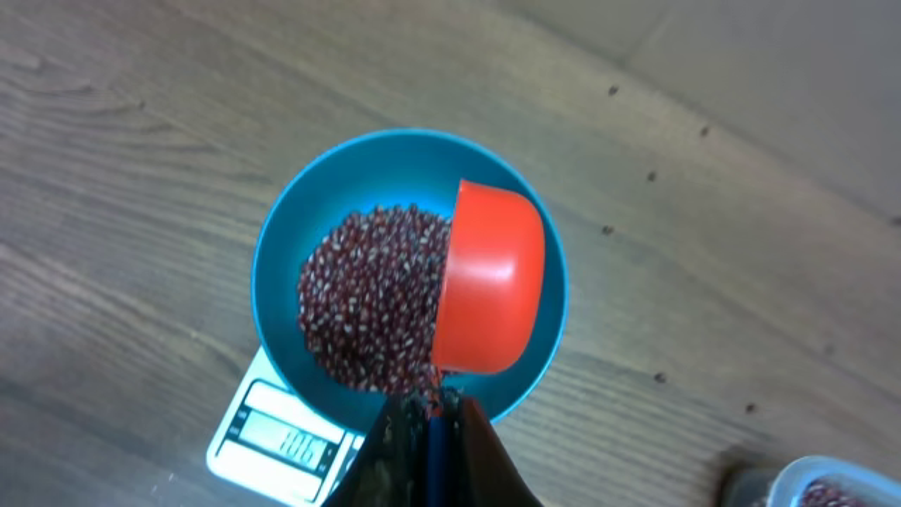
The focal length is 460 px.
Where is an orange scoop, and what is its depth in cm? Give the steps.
Location: (496, 248)
Endpoints: (477, 372), (507, 191)
Apparent span = √((507 - 477)² + (372 - 191)²) = 183 px
Physical span ≈ 5.6 cm
Distance from the camera = focal length × physical span / apparent span = 460 × 5.6 / 183 = 14.1 cm
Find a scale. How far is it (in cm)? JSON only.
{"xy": [283, 452], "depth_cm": 28.5}
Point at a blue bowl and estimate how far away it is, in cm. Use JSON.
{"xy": [404, 166], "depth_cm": 28.6}
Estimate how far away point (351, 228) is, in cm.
29.2
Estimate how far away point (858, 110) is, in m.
0.370
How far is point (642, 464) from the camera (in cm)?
34.3
